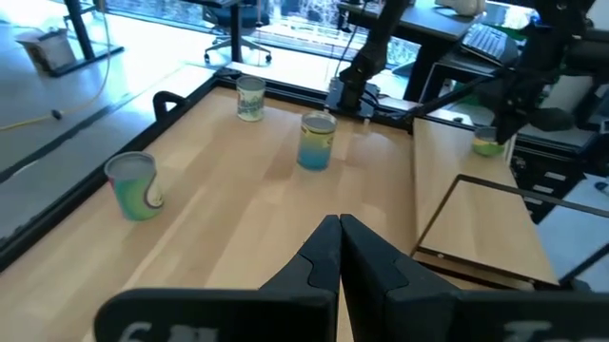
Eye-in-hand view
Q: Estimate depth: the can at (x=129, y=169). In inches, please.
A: Looks like 17.3 inches.
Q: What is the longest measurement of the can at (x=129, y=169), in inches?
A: close to 4.1 inches
